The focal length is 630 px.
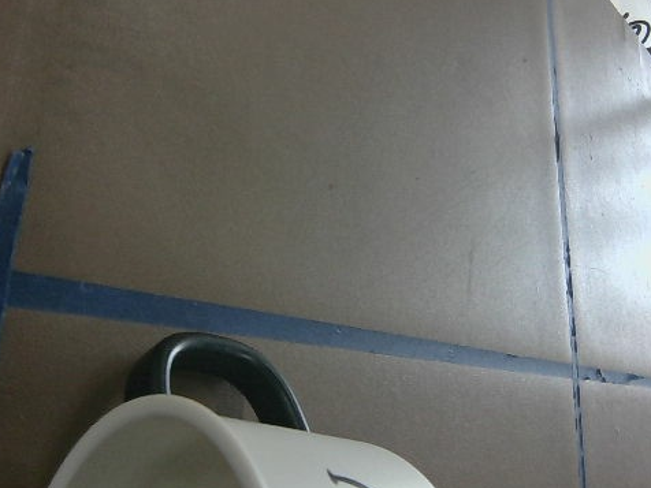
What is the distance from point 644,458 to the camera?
1.754 ft

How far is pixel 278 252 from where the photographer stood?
0.253 metres

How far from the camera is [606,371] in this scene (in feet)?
1.630

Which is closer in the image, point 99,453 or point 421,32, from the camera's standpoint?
point 99,453

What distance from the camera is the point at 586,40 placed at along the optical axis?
1.886ft

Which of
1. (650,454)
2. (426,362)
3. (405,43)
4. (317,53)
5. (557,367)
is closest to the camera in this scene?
(317,53)

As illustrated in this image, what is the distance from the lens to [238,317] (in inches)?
9.19

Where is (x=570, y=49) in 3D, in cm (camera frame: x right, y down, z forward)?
(21.2, -16.8, 54.0)

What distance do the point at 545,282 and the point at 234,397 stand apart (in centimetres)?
27.8

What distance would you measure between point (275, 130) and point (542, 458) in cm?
27.3

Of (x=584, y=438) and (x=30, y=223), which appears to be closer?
(x=30, y=223)

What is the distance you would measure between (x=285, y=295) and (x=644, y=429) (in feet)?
1.420

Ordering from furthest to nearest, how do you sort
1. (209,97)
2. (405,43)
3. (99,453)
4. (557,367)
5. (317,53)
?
1. (557,367)
2. (405,43)
3. (317,53)
4. (209,97)
5. (99,453)

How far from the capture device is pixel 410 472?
18.6 cm

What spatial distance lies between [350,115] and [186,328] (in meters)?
0.135

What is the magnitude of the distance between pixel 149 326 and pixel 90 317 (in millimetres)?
20

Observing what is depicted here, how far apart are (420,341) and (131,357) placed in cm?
15.9

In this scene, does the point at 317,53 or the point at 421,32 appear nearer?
the point at 317,53

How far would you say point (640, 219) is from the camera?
622mm

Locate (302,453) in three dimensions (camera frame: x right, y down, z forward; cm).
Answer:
(-0.5, 5.0, 15.4)

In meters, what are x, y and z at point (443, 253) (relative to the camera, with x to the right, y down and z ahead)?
(0.064, 0.005, 0.344)

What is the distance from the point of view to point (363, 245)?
293mm

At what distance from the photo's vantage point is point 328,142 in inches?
11.18
